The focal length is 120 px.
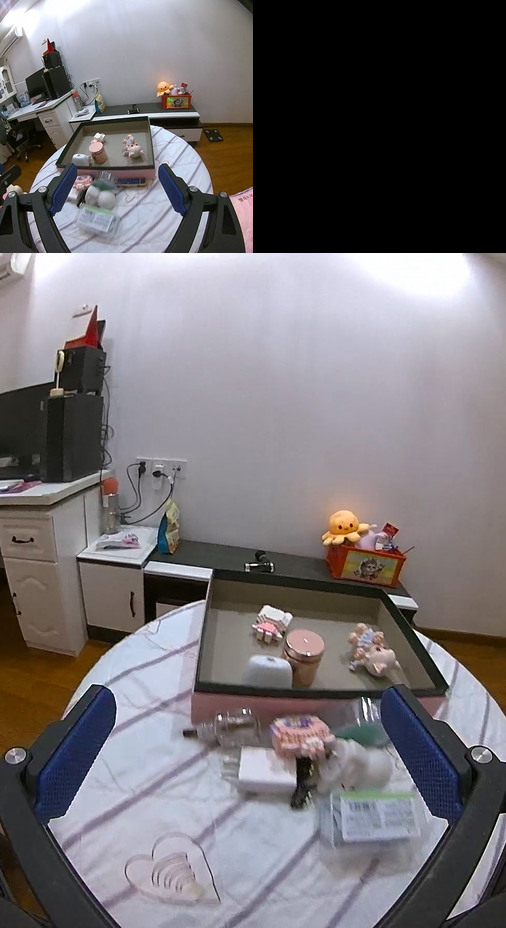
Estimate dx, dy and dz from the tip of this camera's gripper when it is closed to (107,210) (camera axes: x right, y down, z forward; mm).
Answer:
(-27, 127, 71)

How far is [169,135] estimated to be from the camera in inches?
16.26

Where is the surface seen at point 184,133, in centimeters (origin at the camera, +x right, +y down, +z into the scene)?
(62.9, 7.0, 118.0)

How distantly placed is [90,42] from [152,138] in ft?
4.43

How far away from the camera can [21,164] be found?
1308mm

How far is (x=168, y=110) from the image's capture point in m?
1.21

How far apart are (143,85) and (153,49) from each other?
45.7 centimetres

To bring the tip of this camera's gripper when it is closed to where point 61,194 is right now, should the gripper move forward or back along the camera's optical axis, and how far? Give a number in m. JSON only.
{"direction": "back", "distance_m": 0.058}

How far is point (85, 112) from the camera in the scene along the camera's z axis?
4.432 ft

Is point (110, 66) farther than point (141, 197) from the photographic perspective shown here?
Yes

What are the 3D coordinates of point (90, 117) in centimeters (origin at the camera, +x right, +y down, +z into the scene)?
(-39.6, -9.8, 127.5)

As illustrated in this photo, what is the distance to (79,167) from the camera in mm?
279

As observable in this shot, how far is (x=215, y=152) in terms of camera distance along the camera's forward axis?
1081mm

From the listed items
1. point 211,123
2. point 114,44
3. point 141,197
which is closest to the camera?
point 141,197

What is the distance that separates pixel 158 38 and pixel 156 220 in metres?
1.47

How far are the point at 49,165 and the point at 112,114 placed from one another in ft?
3.32

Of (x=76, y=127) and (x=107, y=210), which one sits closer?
(x=107, y=210)

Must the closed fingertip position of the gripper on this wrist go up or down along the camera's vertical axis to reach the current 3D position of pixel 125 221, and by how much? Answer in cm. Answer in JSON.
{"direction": "down", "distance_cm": 15.4}

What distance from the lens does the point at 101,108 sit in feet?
4.61

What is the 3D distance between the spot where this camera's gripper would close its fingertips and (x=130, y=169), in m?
0.15

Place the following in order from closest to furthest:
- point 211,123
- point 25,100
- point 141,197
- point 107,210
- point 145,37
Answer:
1. point 107,210
2. point 141,197
3. point 145,37
4. point 211,123
5. point 25,100

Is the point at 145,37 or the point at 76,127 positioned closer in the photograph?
the point at 145,37

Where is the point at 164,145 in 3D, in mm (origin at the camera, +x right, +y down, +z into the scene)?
(123, 59, 376)

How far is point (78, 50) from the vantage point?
1.18 meters

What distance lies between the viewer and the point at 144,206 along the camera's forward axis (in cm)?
22.0

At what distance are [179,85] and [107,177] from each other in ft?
4.55

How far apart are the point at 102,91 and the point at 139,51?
67.9 centimetres
